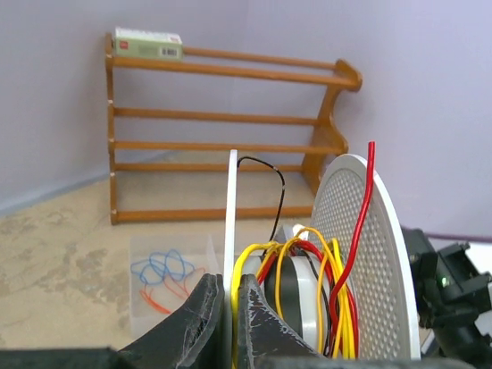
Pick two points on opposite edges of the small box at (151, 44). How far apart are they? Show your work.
Physical size ~ 11.5 cm
Edge pixels: (112, 41), (183, 48)
Size in the image = sqrt((183 - 112)**2 + (48 - 41)**2) = 71 px
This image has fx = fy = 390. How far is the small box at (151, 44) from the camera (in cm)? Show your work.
Depth = focal length * physical size / size in the image = 390 * 11.5 / 71 = 63.2 cm
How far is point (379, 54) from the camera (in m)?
0.772
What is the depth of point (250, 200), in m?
0.889
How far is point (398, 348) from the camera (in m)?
0.139
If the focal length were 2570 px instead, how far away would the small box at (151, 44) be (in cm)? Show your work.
Depth = focal length * physical size / size in the image = 2570 * 11.5 / 71 = 416.3 cm
